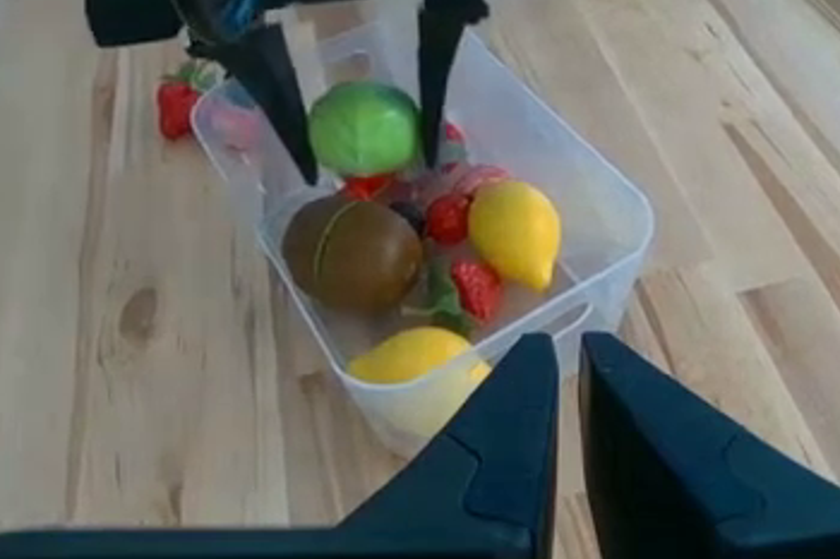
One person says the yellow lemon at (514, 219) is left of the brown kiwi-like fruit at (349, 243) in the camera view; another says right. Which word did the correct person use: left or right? right
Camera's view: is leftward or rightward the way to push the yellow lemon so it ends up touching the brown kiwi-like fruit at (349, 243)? leftward
